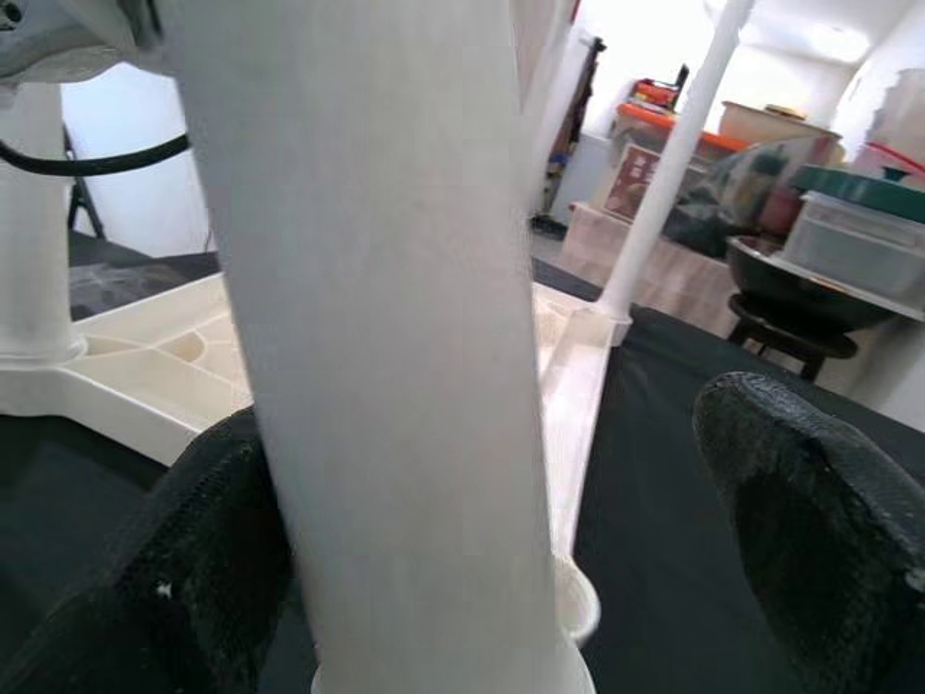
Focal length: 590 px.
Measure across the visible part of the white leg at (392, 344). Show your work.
Physical size ≈ 3.6 cm
Endpoints: (247, 362), (532, 327)
Size in pixels = √((532 - 247)² + (362 - 327)²) = 287 px
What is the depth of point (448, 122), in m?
0.063
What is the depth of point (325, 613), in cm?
7.8
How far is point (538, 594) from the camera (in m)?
0.084
